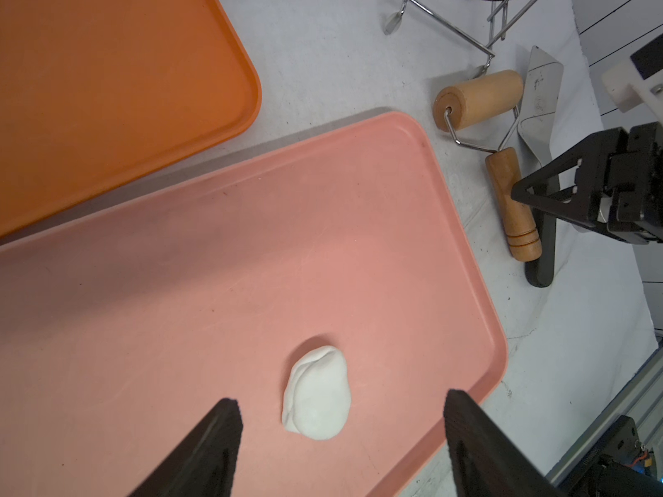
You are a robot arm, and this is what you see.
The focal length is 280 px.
Seen from the camera, of the surface at (381, 340) and the surface at (533, 249) the further one is the surface at (533, 249).
The surface at (303, 463) appears at a camera distance of 21.3 cm.
The range from the camera to the surface at (498, 95) is 27.9 cm.
The depth of the surface at (129, 343) is 17.0 cm.
